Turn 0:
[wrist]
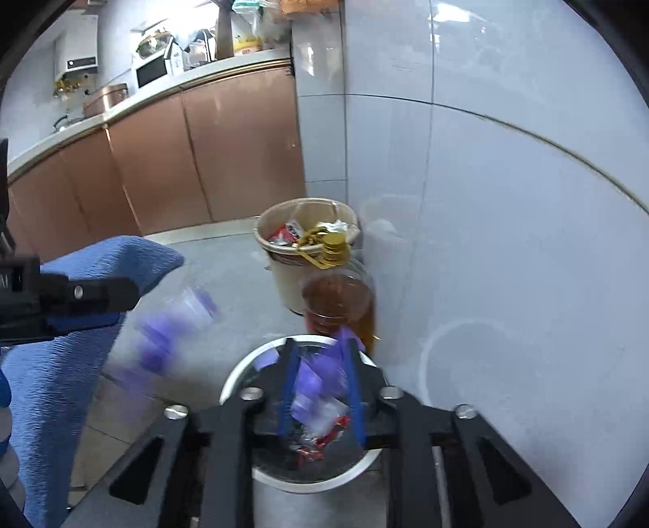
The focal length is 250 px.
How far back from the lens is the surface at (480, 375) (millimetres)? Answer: ~144 mm.
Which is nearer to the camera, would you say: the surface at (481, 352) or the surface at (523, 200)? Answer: The surface at (523, 200).
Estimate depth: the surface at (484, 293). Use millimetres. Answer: ~142 mm.
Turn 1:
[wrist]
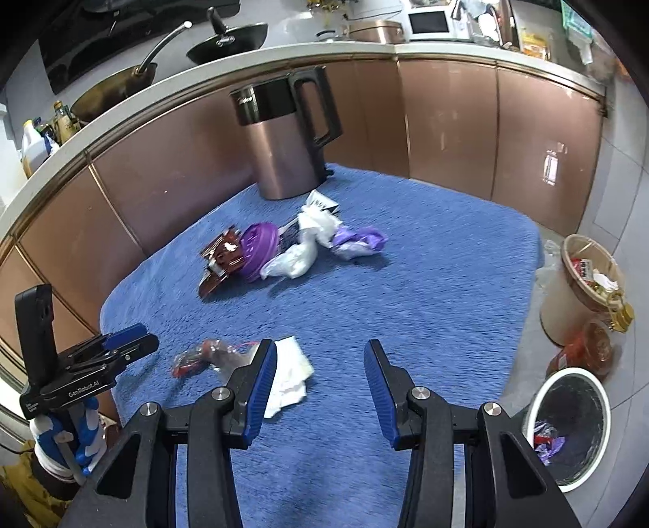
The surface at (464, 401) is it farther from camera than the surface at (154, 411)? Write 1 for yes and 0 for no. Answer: 1
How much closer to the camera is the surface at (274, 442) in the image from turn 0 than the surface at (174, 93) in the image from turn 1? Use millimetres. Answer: 294 mm.
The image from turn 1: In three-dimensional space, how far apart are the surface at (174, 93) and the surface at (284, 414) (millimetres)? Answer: ~624 mm.
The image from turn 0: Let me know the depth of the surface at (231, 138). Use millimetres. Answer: ~819 mm.
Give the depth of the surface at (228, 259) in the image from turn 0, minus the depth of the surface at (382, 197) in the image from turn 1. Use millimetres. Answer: 619 mm.
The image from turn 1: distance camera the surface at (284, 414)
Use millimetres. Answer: ~192 mm.
